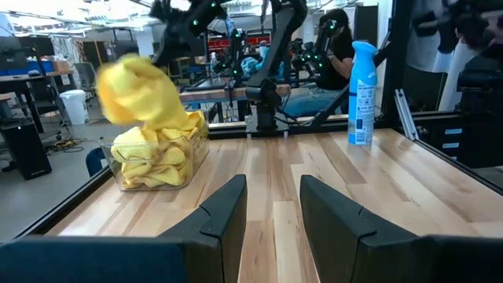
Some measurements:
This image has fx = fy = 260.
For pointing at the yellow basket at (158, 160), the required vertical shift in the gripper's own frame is down.
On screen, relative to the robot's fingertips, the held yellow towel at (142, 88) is higher.
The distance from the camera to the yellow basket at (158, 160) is 0.492 meters.
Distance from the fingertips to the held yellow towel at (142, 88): 0.446 meters.
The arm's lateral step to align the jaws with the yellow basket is 0.195 meters left.
